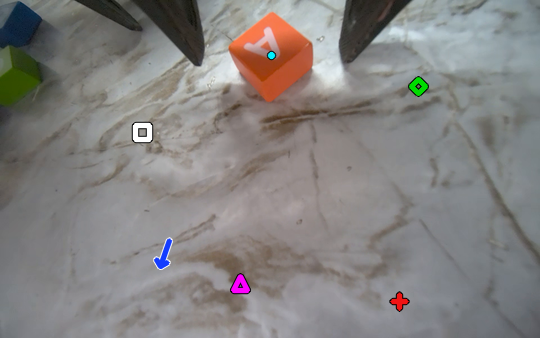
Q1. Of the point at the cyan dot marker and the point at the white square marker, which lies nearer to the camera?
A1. the point at the cyan dot marker

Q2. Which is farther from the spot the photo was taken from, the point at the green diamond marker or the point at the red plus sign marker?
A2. the point at the green diamond marker

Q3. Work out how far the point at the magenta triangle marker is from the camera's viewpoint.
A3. roughly 7.4 centimetres

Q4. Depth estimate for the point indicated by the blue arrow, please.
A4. roughly 8.2 centimetres

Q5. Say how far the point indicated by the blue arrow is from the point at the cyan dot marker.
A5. roughly 9.9 centimetres

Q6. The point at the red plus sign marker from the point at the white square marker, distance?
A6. roughly 13.6 centimetres

